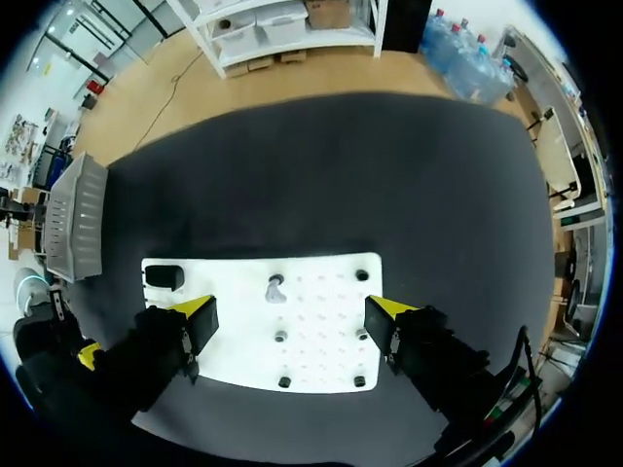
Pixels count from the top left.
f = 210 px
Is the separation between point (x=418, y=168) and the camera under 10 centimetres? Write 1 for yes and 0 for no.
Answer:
0
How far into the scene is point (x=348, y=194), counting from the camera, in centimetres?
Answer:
19.9 centimetres.
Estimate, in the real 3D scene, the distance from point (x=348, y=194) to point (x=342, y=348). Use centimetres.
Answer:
15.6 centimetres.
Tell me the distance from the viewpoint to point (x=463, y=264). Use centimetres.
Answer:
17.0 centimetres.
